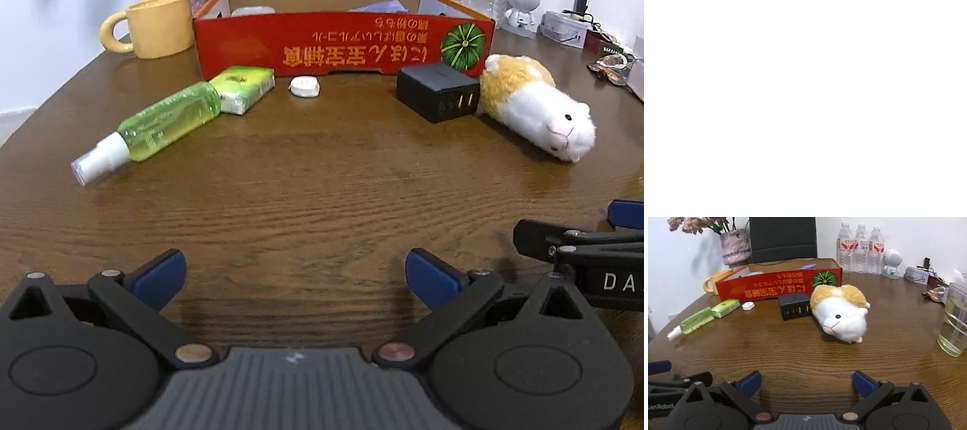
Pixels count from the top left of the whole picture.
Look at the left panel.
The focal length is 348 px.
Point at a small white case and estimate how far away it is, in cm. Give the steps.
Pixel: (305, 85)
Opposite edges: (288, 87), (319, 87)
Size in pixels = 319 − 288 = 31 px
Physical size ≈ 2.9 cm
Distance from the camera = focal length × physical size ÷ size in pixels = 348 × 2.9 ÷ 31 = 32.6 cm
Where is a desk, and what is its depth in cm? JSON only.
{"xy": [301, 188], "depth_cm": 21.3}
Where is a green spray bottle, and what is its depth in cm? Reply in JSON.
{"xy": [162, 125], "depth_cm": 24.2}
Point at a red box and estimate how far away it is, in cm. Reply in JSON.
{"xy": [342, 49], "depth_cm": 33.5}
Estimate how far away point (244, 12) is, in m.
0.45
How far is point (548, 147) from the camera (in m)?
0.22
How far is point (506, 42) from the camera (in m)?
0.52
